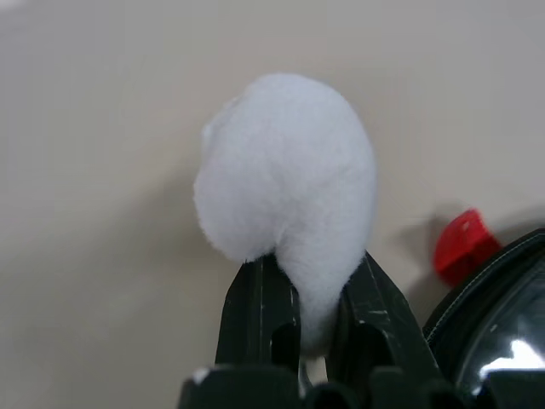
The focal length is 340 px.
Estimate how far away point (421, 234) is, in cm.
12.7
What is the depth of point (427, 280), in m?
0.121
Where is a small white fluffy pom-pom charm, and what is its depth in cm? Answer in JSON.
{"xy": [286, 181], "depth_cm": 6.3}
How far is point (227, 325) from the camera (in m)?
0.061
